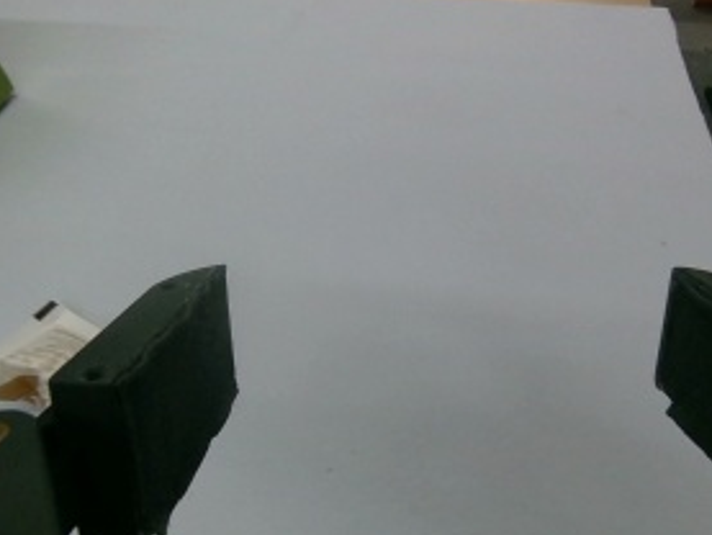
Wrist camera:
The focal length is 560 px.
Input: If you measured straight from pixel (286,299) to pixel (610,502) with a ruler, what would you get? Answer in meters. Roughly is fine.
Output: 0.14 m
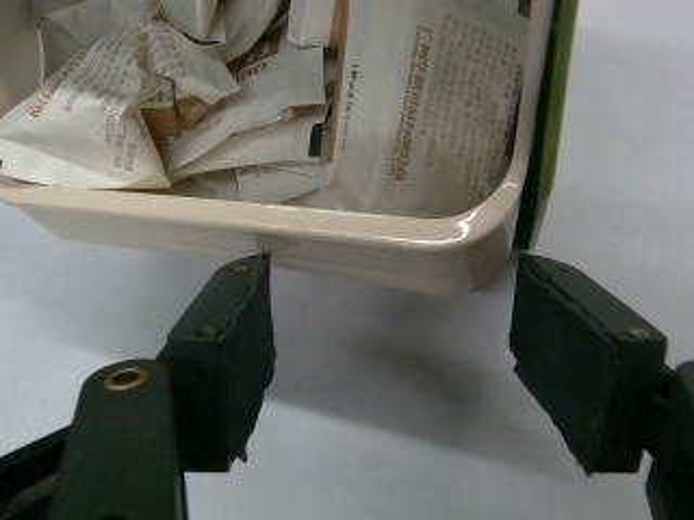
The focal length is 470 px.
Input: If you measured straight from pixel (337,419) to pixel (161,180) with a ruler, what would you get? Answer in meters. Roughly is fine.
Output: 0.08 m
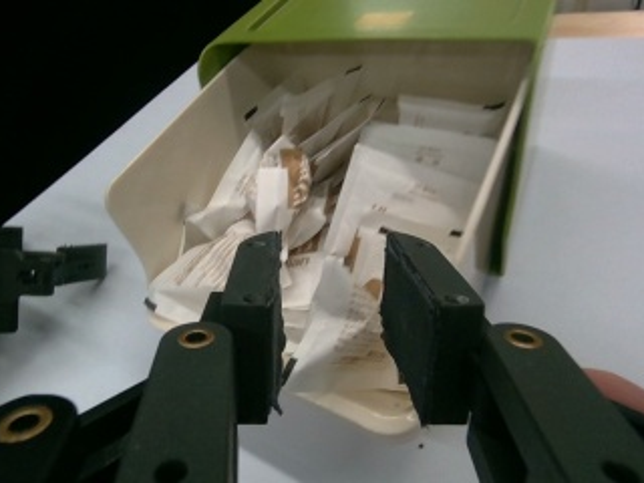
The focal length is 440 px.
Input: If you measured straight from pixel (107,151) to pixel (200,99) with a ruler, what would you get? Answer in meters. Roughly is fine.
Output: 0.27 m
